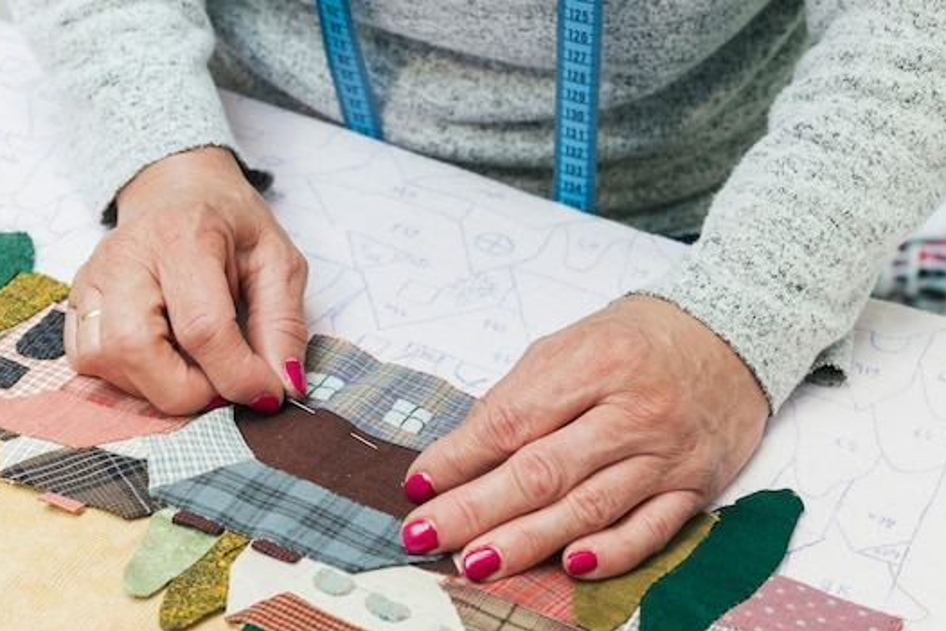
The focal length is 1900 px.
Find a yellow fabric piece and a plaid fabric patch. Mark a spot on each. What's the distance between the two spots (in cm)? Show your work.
Yellow fabric piece: pixel (633, 583), depth ≈ 77.8 cm
Plaid fabric patch: pixel (294, 515), depth ≈ 80.1 cm
Offset across the image ≈ 14.3 cm
Depth offset = 80.1 - 77.8 = 2.3 cm
Total distance = √(offset across the image² + depth offset²) = √(14.3² + 2.3²) = 14.5 cm
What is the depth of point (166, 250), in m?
0.895
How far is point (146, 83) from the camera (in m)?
0.987
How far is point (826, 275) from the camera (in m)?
0.854
